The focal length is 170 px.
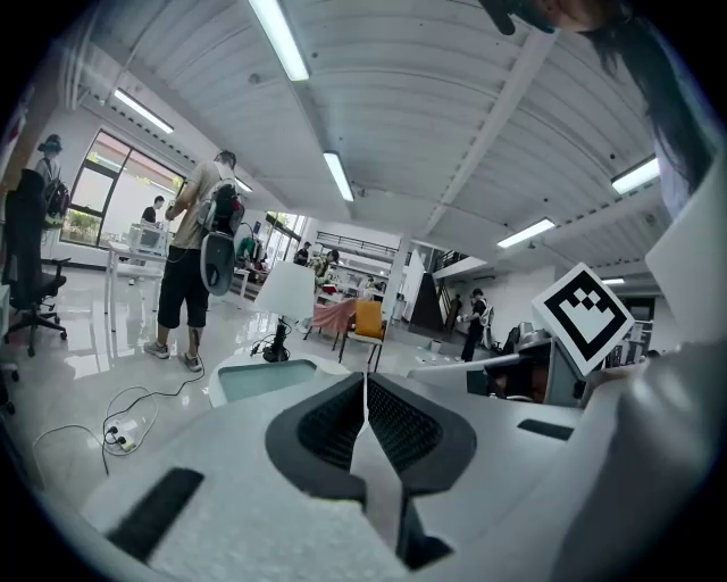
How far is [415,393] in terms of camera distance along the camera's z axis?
0.246 feet

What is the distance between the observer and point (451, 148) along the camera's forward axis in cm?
155.4

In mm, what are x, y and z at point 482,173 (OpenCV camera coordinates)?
(1547, -1522, 1732)

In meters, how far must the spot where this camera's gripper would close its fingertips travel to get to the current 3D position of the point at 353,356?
2.493

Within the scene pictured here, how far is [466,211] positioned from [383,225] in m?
2.070

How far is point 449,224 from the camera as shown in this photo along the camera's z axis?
3359mm

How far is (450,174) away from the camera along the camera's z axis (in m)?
1.994

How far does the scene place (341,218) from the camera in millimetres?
4256

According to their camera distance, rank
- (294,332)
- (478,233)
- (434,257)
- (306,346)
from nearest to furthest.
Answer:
1. (306,346)
2. (294,332)
3. (478,233)
4. (434,257)

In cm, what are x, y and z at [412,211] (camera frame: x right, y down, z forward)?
(102.0, -162.1, 334.7)

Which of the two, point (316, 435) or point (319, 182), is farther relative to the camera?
point (319, 182)

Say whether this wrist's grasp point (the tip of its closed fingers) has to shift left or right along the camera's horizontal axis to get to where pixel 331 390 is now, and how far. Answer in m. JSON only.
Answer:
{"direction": "left", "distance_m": 0.026}

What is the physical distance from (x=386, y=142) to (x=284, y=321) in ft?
7.809

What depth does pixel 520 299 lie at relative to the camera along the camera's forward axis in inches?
146.05

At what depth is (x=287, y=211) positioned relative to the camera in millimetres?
4390

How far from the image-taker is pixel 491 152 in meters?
1.369

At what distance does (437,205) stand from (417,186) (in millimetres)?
511

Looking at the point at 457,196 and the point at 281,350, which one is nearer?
the point at 281,350

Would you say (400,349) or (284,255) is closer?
(400,349)

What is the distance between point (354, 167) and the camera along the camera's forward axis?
244.8cm

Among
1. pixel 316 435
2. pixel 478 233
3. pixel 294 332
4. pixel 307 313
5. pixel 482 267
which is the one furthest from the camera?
pixel 482 267

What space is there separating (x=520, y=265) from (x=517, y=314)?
131.9 centimetres

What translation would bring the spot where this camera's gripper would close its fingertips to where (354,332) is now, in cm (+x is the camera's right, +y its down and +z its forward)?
(-12.2, 48.3, 196.9)

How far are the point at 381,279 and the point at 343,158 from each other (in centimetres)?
260.2

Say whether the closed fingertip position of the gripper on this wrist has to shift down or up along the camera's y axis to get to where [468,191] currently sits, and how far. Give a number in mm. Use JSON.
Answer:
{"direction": "up", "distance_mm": 1554}

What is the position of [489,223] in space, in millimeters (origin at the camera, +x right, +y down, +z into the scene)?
(2368, -1252, 2721)

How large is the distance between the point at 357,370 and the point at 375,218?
3553mm
